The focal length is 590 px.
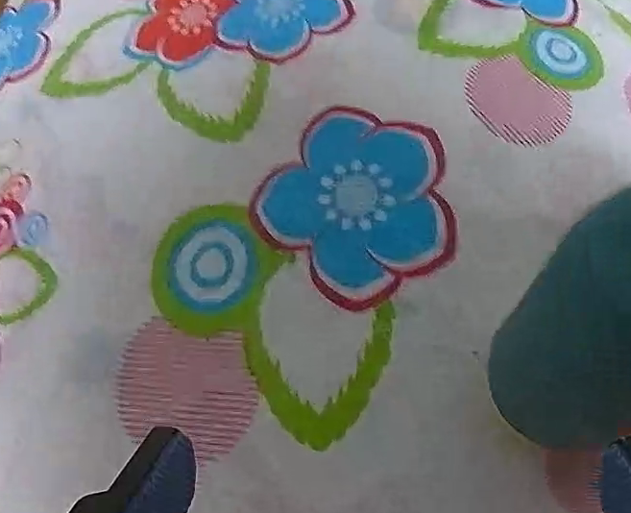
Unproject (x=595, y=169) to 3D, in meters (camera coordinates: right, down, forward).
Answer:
(0.128, -0.041, 0.248)

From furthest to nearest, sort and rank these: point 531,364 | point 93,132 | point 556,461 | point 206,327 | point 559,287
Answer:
1. point 93,132
2. point 206,327
3. point 556,461
4. point 531,364
5. point 559,287

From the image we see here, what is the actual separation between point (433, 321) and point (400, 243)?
35mm

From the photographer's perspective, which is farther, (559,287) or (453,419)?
(453,419)

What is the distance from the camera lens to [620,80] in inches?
10.61

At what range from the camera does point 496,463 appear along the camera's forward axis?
0.655 feet

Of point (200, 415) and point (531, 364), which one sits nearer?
point (531, 364)

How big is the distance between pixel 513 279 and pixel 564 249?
103mm

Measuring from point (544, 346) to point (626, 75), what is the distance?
0.667ft

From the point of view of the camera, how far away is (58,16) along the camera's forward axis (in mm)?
315

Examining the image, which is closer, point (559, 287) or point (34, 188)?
point (559, 287)

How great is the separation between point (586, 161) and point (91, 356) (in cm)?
23.3

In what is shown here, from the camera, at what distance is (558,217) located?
23.9cm

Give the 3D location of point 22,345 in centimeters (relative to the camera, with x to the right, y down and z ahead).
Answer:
(-12.8, 3.7, 23.1)

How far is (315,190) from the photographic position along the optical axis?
25.1 centimetres

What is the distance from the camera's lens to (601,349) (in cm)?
11.7

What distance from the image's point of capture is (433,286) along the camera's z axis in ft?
0.755

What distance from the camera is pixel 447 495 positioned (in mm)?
196

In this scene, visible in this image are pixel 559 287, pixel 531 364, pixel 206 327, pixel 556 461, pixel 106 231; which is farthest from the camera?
pixel 106 231

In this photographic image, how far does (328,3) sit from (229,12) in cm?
5.5

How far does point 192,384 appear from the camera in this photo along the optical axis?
0.220 meters

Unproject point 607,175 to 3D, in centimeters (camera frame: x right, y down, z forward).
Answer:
(13.3, -3.8, 24.6)

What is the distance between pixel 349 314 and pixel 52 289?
13.0 cm
